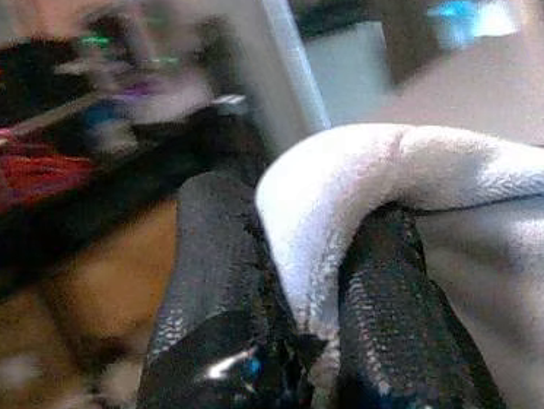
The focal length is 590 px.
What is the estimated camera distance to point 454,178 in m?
0.081

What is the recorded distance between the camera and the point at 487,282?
0.287 ft

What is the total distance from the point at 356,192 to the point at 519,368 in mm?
35

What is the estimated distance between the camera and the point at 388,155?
0.251 ft

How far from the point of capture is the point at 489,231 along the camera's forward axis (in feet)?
0.284

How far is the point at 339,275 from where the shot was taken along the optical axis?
6.9 cm

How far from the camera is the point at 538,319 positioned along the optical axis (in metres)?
0.083

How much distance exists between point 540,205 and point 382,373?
40mm

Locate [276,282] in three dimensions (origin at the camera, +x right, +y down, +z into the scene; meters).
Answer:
(0.000, 0.009, 0.067)

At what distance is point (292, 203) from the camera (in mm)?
72

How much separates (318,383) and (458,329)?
0.63 inches

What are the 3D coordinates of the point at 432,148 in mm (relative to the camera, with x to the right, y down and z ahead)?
(21, -8, 80)

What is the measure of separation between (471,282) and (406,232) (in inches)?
0.82

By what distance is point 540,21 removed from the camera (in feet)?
3.620

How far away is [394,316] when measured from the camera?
63 millimetres

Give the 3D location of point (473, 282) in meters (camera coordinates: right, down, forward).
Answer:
(0.029, 0.011, 0.089)
